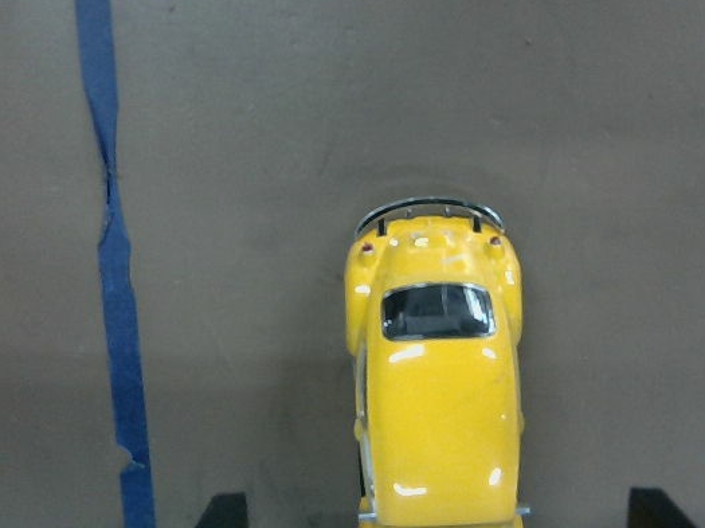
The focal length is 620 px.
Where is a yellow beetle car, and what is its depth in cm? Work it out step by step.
Position in the image: (434, 293)
Endpoints: (356, 402), (520, 398)
Span in the image = sqrt((520 - 356)^2 + (402 - 398)^2) = 164 px
Real span: about 4.1 cm
Distance = focal length * real span / span in the image = 620 * 4.1 / 164 = 15.5 cm
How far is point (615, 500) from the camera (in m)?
0.191
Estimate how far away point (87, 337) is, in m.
0.188
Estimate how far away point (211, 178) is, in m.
0.181
